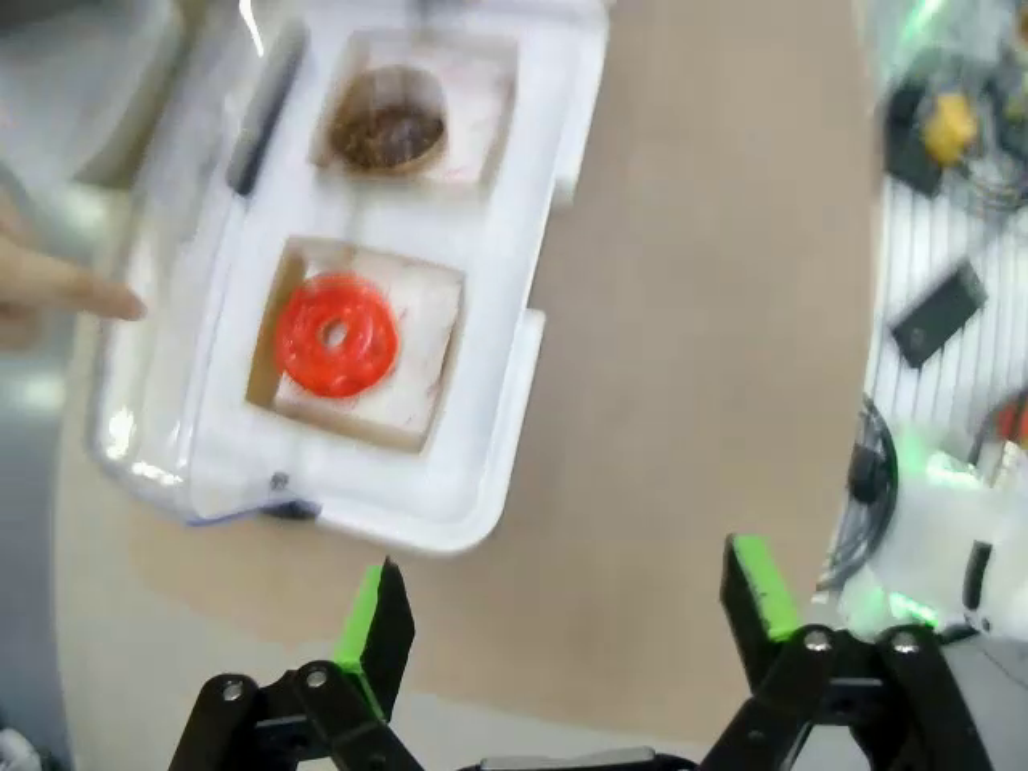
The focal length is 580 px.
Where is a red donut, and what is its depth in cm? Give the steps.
Location: (333, 304)
Endpoints: (336, 273), (336, 397)
Apparent size = 397 - 273 = 124 px
Actual size ≈ 8.8 cm
Distance = focal length * actual size / apparent size = 580 * 8.8 / 124 = 41.2 cm
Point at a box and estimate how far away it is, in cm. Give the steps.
Location: (394, 413)
Endpoints: (333, 431), (381, 253)
Apparent size = sqrt((381 - 333)^2 + (431 - 253)^2) = 184 px
Actual size ≈ 13.6 cm
Distance = focal length * actual size / apparent size = 580 * 13.6 / 184 = 42.9 cm
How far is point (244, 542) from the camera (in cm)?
43.1
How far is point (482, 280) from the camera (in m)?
0.414
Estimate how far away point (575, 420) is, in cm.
41.3
